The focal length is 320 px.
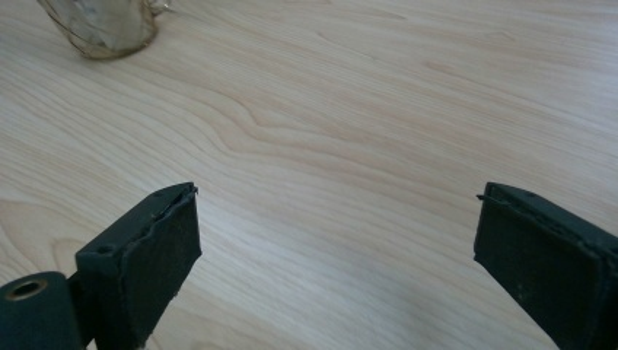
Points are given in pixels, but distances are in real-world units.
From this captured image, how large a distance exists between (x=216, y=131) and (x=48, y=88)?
155 mm

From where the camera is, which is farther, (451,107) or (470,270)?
(451,107)

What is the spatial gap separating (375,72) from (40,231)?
224 millimetres

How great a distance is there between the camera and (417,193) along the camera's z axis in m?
0.165

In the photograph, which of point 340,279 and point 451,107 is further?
point 451,107

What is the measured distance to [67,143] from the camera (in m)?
0.206

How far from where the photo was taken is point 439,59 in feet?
0.753

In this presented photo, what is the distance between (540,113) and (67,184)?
11.28 inches

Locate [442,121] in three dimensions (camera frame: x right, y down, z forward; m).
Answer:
(0.082, -0.032, 0.193)

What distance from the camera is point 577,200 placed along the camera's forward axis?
0.510ft

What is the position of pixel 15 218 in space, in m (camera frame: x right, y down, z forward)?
(-0.162, 0.024, 0.174)

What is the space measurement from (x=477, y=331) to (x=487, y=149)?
9.9 cm

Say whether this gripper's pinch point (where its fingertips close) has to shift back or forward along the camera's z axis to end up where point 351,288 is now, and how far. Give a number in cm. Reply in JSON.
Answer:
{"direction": "forward", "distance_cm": 2.6}

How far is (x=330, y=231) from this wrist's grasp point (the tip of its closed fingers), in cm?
4.8

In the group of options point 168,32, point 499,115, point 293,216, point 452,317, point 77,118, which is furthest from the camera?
point 168,32

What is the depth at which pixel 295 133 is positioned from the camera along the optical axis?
0.644 feet

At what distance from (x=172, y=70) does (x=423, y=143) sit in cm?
19.4

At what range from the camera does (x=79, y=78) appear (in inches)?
9.83

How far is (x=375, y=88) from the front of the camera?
0.216m

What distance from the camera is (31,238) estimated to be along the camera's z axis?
165mm

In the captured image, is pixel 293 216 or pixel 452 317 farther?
pixel 293 216

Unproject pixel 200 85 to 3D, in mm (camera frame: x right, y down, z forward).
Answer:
(-79, -66, 232)

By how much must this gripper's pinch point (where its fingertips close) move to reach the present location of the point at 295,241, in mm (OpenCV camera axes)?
(-15, 26, 42)

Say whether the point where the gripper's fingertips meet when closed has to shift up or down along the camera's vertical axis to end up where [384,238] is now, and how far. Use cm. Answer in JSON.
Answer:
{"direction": "down", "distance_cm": 2.4}

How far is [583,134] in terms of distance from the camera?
0.179 m

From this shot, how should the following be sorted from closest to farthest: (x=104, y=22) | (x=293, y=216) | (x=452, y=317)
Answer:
1. (x=452, y=317)
2. (x=293, y=216)
3. (x=104, y=22)

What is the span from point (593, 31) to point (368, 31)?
166 millimetres
